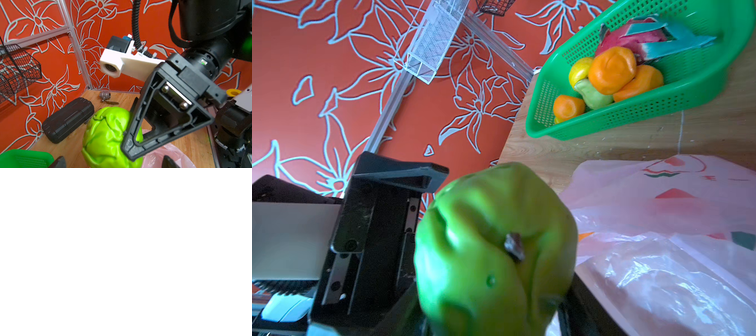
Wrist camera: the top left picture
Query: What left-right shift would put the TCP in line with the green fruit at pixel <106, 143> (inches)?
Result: 0.2 left
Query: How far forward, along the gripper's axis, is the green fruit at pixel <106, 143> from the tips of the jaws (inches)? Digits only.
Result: 0.4
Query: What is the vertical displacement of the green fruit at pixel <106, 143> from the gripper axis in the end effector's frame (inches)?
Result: 0.3 up
